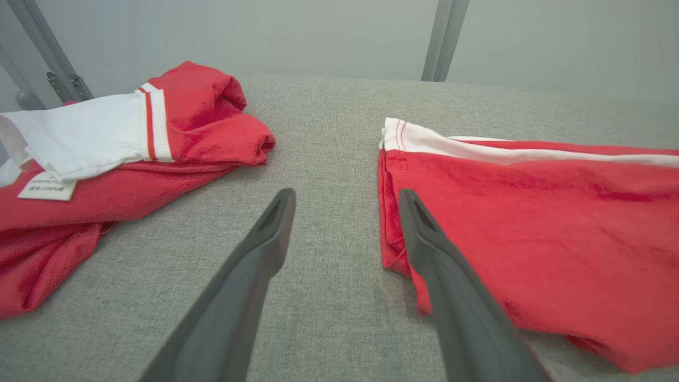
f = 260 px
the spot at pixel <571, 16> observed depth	562mm.
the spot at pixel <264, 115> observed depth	276mm.
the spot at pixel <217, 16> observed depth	590mm.
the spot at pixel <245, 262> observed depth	71mm.
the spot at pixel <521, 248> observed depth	156mm.
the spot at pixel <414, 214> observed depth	90mm.
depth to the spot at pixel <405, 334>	135mm.
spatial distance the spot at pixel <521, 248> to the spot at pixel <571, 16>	716mm.
